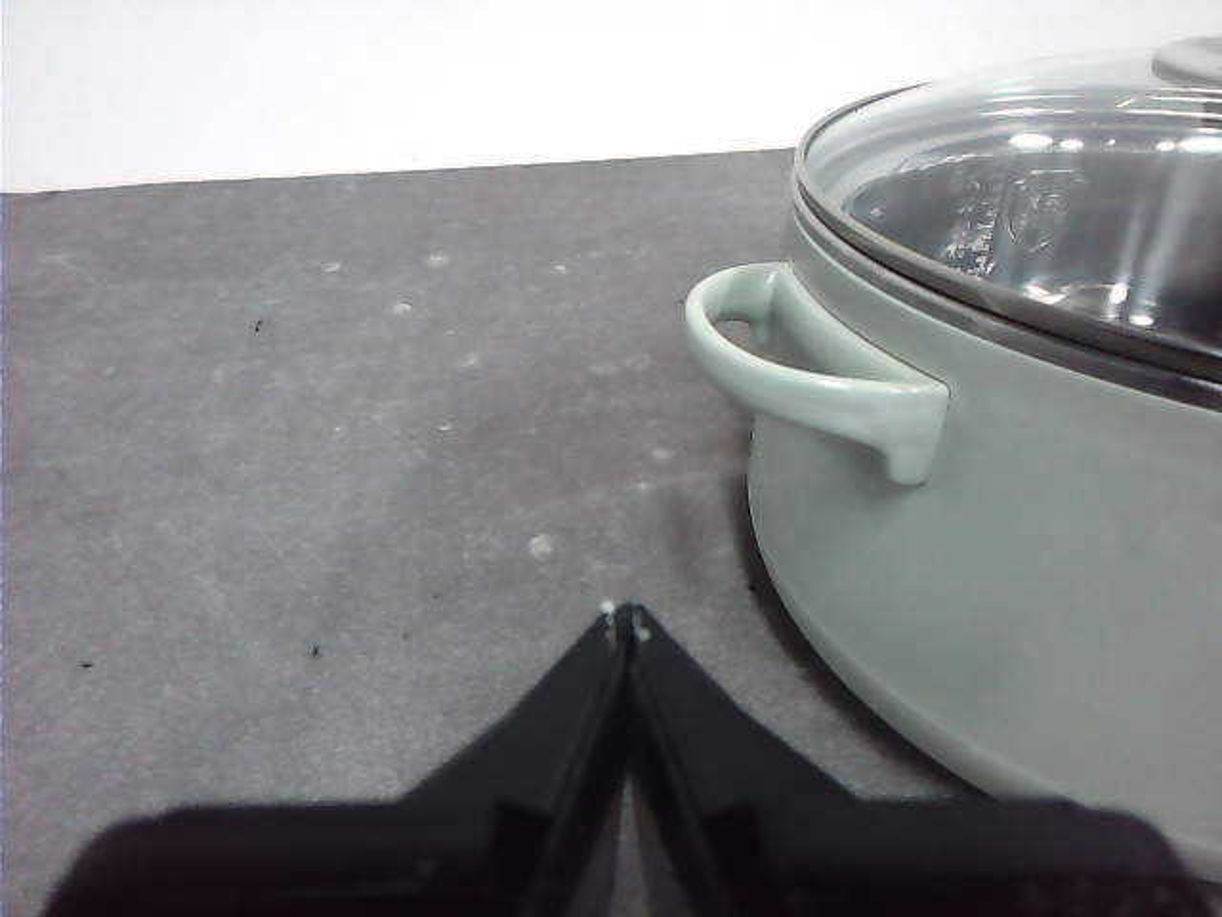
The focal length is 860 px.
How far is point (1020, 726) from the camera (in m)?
0.20
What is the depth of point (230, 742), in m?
0.25
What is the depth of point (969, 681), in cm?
20.4
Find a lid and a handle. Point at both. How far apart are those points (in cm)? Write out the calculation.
Lid: pixel (1045, 191), depth ≈ 31.6 cm
Handle: pixel (892, 409), depth ≈ 17.9 cm
Gap across the image ≈ 13.1 cm
Depth gap = 31.6 - 17.9 = 13.7 cm
Total distance = √(gap across the image² + depth gap²) = √(13.1² + 13.7²) = 19.0 cm
